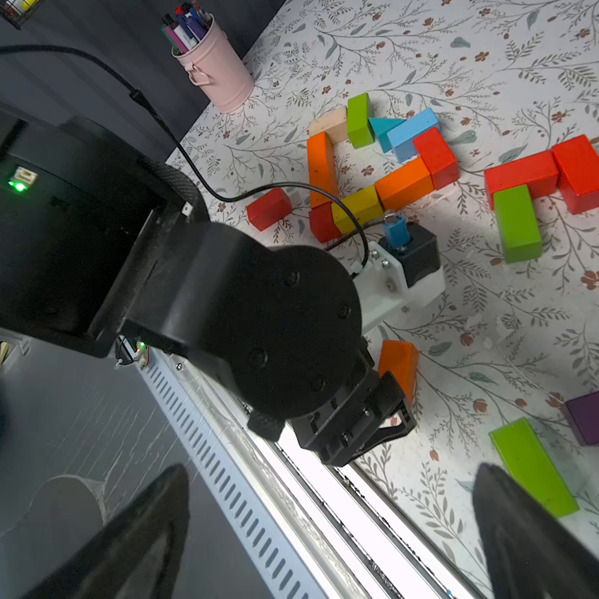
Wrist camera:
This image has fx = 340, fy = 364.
Query: How far off is the green brick at pixel <518, 229> from the fingertips in each gripper direction (inches)? No need to be exact.
Result: Right by 6 in, then up by 0 in, then forward by 9 in
Query: What's the fingertip-to-target distance if the target is the green block at pixel <518, 446> (inches)? No need to be exact.
Result: Roughly 8 in
Query: Relative to my gripper, is the purple cube on the left or the right?
Result: Right
Query: What forward advance puts the fingertips level with the purple cube (inches)? No need to be exact.
Result: Roughly 4 in
